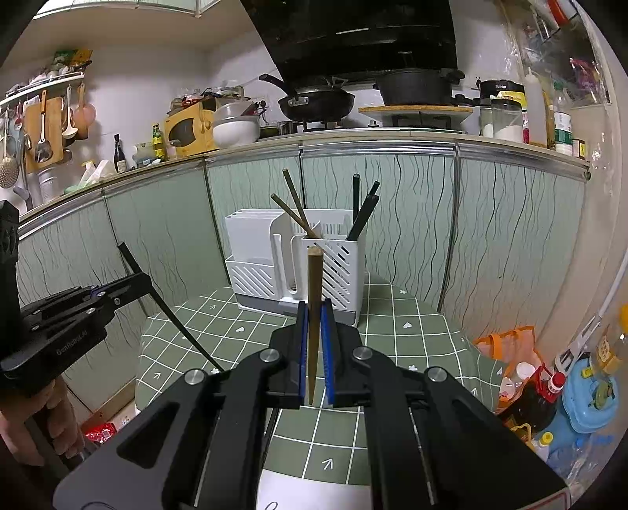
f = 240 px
Input: Estimate the distance between the camera and the wooden chopstick at [313, 298]. Round it. Write numbers in words.
Output: Eleven centimetres.
Input: Between the point at [161, 268] and the wooden chopstick at [313, 298], how far is it? Round it. Write numbers in words.
Output: Eighty-seven centimetres.
Input: How far is the point at [314, 332] from where the picture was taken? Round it. Write numbers in words.
Output: Twelve centimetres.
Input: Find the distance between the point at [295, 305] and the camera. Round it. Write numbers in words.
Output: Forty-one centimetres.
Input: From the camera, how far is the point at [221, 143]? Round it. Write numbers in words.
Output: Eighty centimetres.
